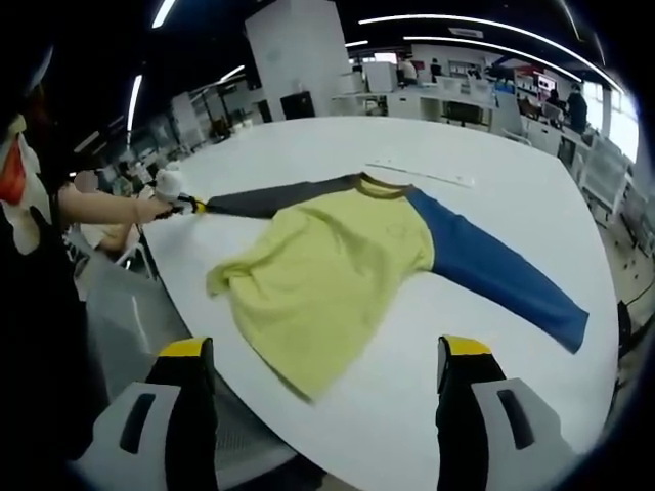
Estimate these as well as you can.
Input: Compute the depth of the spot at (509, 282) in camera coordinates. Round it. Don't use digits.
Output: twenty-two centimetres
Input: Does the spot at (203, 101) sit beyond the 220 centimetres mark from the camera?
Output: yep
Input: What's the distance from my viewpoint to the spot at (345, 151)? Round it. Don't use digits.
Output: sixty-six centimetres
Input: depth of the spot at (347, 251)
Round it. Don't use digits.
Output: thirty-three centimetres
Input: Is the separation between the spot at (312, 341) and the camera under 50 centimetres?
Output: yep
